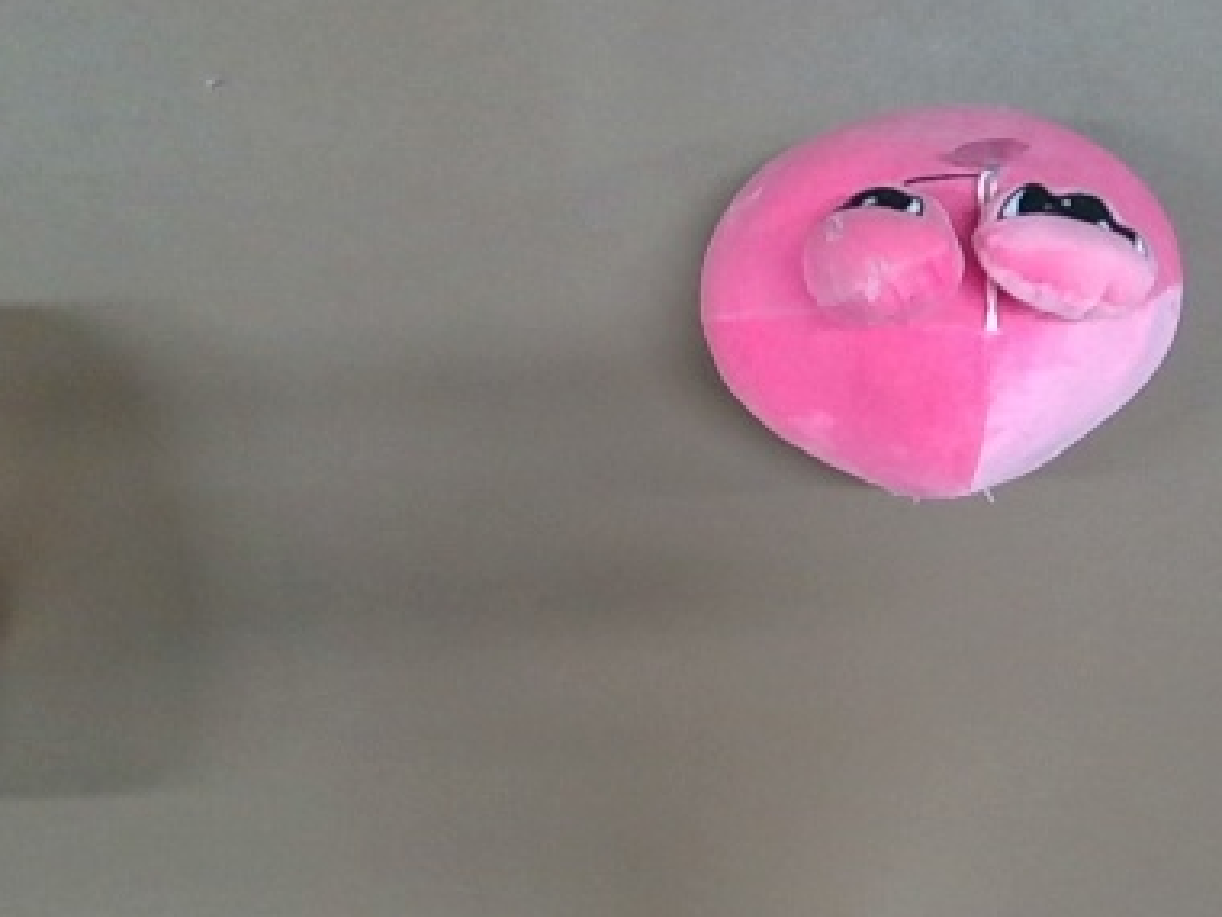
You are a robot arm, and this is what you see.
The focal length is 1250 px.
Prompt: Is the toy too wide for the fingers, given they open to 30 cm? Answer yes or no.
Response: No

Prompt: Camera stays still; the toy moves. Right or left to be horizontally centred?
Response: Left

